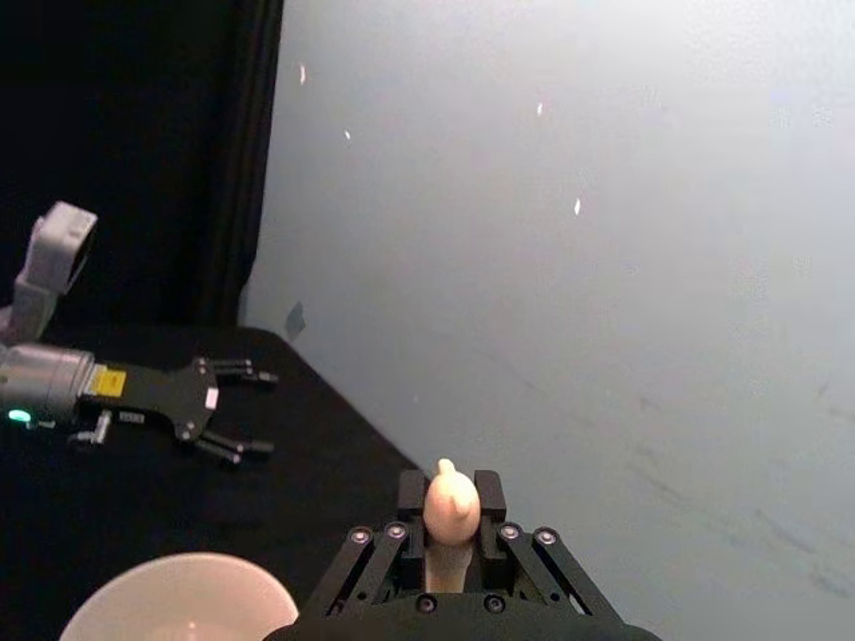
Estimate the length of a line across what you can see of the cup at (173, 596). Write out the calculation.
True span ≈ 11.7 cm
Endpoints: (91, 596), (290, 596)
Span in pixels = 290 - 91 = 199 px
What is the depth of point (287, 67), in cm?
93.2
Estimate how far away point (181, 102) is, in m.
0.899
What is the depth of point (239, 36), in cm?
91.3
